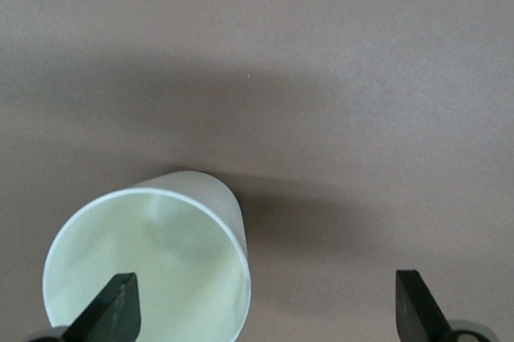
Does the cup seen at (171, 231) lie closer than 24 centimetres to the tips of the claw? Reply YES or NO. YES.
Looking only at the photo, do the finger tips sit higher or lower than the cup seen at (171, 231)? Lower.
